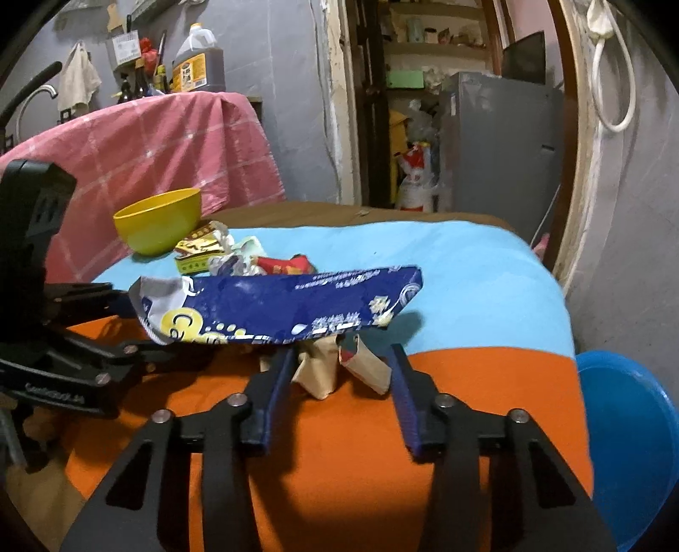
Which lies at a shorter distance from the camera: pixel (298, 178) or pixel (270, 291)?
Of pixel (298, 178) and pixel (270, 291), the lower depth value goes to pixel (270, 291).

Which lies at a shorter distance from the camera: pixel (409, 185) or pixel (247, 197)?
Of pixel (409, 185) and pixel (247, 197), the lower depth value goes to pixel (247, 197).

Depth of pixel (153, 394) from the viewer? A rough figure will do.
Seen from the camera, pixel (153, 394) lies at a depth of 112 millimetres.

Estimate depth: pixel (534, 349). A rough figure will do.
Measured from the camera, pixel (534, 349) is 99 millimetres away.

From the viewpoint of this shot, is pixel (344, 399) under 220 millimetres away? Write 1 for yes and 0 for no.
1

